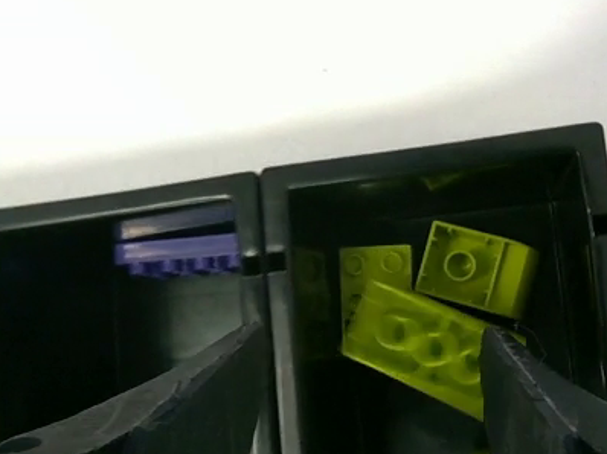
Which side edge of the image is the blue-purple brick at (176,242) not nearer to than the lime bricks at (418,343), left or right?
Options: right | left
right
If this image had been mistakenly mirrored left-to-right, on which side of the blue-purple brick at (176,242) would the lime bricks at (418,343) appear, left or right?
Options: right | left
left
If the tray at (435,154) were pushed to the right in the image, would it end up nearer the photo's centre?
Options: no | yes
no
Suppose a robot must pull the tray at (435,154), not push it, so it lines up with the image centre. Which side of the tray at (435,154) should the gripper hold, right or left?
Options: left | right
left
